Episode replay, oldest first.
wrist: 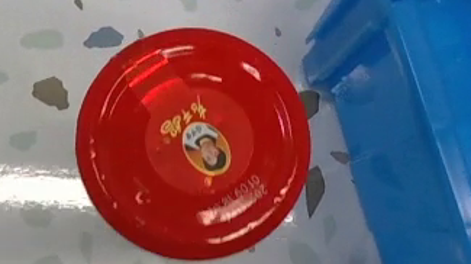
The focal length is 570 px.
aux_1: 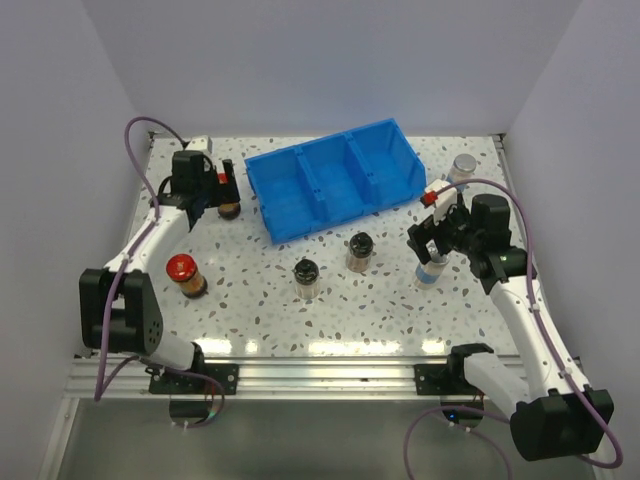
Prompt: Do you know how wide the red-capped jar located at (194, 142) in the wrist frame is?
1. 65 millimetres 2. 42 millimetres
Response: 1

